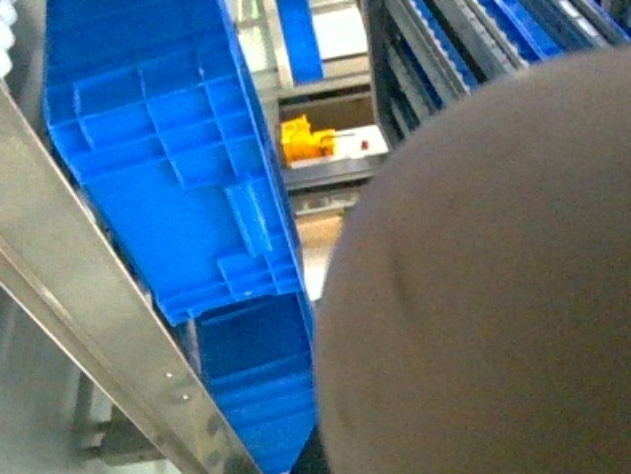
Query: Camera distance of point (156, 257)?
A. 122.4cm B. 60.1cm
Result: B.
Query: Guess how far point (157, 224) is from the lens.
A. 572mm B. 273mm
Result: A.
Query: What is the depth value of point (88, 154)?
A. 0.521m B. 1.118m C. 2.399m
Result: A.
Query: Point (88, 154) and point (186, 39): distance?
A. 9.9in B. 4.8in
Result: B.
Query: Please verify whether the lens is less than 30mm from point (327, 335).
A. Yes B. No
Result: B.
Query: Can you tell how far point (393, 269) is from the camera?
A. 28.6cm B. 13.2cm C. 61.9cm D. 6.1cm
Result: D.
